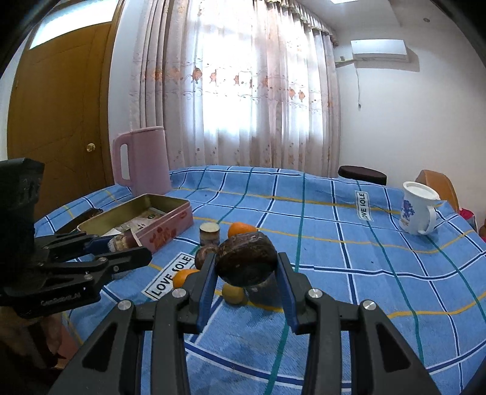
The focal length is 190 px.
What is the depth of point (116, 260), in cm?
12.0
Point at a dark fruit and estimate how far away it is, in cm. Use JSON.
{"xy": [247, 257], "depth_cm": 10.0}
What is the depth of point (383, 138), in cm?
175.4
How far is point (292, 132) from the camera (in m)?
1.678
